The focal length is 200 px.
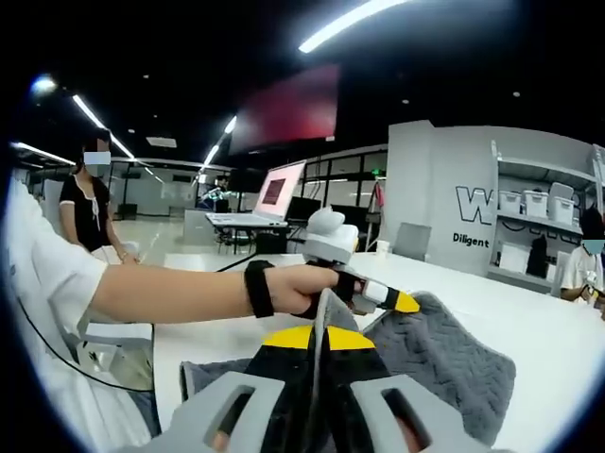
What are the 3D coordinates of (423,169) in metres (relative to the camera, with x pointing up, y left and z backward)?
(0.833, -1.397, -2.142)

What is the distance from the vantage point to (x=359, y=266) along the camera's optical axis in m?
0.61

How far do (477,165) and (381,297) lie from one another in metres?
2.27

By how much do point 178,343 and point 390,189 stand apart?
271.9 centimetres

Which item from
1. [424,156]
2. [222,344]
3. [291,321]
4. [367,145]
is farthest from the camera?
[367,145]

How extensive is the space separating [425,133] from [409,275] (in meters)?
2.46

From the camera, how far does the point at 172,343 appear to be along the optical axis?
0.591 feet

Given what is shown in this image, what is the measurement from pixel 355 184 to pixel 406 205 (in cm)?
89.6

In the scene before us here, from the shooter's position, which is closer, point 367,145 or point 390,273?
point 390,273

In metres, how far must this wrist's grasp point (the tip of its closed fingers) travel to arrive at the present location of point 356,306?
0.13

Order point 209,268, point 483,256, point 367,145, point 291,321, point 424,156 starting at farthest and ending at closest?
point 367,145 > point 424,156 > point 483,256 > point 209,268 > point 291,321

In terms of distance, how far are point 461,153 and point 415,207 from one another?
92.1 centimetres

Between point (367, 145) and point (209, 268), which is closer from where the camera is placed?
point (209, 268)

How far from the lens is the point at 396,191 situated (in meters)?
2.43

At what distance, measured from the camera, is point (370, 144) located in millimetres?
2786

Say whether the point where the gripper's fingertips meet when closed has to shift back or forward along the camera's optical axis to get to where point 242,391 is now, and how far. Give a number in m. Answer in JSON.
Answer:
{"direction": "back", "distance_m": 0.080}

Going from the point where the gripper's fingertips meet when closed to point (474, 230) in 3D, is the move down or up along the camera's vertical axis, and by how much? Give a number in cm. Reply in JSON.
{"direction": "up", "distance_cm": 10.4}

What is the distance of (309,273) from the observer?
229 millimetres

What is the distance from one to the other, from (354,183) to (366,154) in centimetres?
50.8

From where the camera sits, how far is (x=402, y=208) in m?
2.35

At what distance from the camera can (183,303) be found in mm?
185

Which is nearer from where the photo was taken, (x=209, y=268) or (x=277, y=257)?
(x=209, y=268)

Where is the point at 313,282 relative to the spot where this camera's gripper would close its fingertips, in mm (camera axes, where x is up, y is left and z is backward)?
(1, 11, -99)

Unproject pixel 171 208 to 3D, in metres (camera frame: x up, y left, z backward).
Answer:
(0.629, 3.244, -3.728)

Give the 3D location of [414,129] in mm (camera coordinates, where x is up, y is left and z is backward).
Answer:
(1459, -1399, -2217)

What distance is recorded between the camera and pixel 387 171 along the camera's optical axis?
2.55 meters

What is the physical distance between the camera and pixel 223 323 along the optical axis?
0.838ft
